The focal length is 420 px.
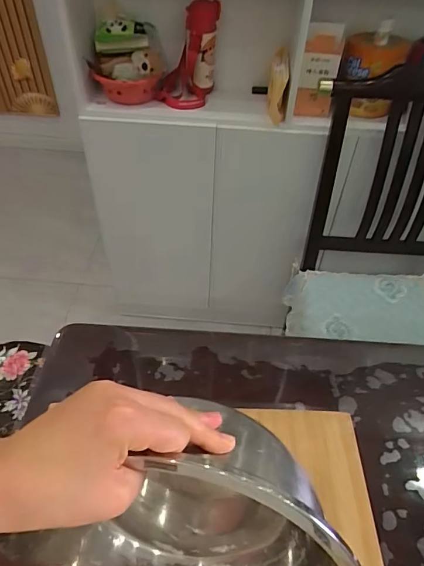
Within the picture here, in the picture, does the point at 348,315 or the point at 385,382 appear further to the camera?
the point at 348,315

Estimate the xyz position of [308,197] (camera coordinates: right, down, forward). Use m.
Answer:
(0.297, -0.263, 1.291)

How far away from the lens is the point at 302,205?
1336 mm

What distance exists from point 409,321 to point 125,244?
1.00 meters

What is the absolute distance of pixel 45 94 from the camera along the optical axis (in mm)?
2412

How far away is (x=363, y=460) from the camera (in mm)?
556

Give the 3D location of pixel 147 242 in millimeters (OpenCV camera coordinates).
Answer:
(-240, -149, 1564)

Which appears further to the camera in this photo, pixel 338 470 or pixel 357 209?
pixel 357 209

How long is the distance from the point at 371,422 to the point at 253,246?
0.95 meters

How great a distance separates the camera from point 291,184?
4.189 ft

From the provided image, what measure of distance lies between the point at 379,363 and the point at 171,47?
103.5cm

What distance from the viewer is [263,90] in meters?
1.22

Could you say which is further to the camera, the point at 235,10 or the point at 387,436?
the point at 235,10

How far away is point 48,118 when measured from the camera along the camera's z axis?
2560 millimetres

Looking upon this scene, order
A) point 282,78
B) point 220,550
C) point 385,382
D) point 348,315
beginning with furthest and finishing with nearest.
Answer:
point 348,315 → point 282,78 → point 385,382 → point 220,550

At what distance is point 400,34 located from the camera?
1.04 m

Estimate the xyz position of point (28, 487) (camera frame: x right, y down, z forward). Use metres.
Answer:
(-0.096, 0.107, 0.221)

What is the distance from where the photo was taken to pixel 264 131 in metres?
1.12

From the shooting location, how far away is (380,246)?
4.058 ft

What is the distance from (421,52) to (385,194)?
13.38 inches

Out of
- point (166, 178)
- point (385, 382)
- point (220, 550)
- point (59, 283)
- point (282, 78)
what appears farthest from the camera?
point (59, 283)

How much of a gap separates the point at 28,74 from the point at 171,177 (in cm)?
154.0

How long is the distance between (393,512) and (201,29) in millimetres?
1129
